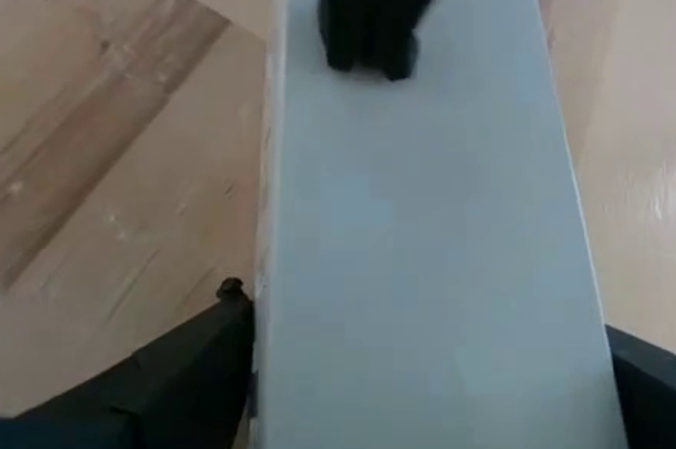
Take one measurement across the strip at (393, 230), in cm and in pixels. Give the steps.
Actual size ≈ 5.3 cm
Edge pixels: (263, 230), (585, 230)
Size in pixels = 585 − 263 = 322 px
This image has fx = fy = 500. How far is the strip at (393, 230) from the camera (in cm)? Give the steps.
Distance from the camera = focal length × actual size / size in pixels = 500 × 5.3 / 322 = 8.2 cm
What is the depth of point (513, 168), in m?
0.09
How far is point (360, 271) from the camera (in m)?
0.07
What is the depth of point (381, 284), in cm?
7.4
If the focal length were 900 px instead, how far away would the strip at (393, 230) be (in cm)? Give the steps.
Distance from the camera = focal length × actual size / size in pixels = 900 × 5.3 / 322 = 14.8 cm
